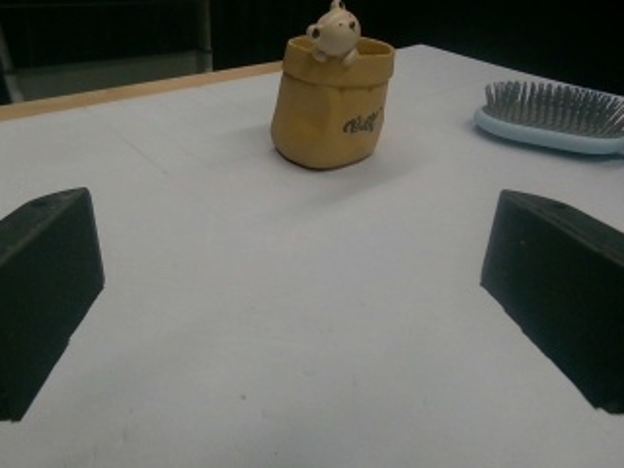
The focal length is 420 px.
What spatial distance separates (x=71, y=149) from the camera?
11.68 inches

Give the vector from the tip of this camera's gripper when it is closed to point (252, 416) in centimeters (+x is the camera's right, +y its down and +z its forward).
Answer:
(-1.6, 6.9, 4.1)

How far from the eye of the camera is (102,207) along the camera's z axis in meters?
0.241

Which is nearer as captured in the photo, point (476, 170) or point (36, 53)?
point (476, 170)

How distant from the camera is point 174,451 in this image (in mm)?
135

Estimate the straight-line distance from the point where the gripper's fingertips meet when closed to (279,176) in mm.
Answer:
192

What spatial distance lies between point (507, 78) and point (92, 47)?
1.497m

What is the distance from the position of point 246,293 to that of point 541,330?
135mm

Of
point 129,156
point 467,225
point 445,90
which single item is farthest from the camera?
point 445,90

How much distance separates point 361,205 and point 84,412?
191mm

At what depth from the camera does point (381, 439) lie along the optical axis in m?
0.148

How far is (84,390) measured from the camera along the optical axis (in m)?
0.147

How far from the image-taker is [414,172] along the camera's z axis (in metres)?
0.320

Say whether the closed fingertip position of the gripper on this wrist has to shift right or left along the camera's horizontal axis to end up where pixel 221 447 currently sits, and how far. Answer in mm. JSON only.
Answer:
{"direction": "left", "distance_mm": 24}

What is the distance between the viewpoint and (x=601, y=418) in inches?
6.61

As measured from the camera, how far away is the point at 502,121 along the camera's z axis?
38.0cm

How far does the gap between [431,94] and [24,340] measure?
48.4 centimetres

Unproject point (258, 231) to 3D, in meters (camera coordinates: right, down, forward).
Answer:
(-0.031, -0.002, 0.240)

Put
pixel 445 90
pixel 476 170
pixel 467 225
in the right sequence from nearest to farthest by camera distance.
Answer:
pixel 467 225, pixel 476 170, pixel 445 90

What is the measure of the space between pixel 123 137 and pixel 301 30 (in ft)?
7.701

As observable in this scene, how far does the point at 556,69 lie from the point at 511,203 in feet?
4.277

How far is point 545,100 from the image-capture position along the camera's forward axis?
0.409 m

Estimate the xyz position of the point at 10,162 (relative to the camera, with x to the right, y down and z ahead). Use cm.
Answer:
(-20.7, -4.9, 27.1)

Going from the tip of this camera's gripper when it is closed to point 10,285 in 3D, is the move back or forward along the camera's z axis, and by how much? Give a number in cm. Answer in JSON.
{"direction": "back", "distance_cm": 4.8}

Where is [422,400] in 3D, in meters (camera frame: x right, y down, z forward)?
(0.041, 0.063, 0.163)

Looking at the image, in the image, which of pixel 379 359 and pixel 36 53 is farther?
pixel 36 53

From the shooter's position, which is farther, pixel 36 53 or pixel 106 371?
pixel 36 53
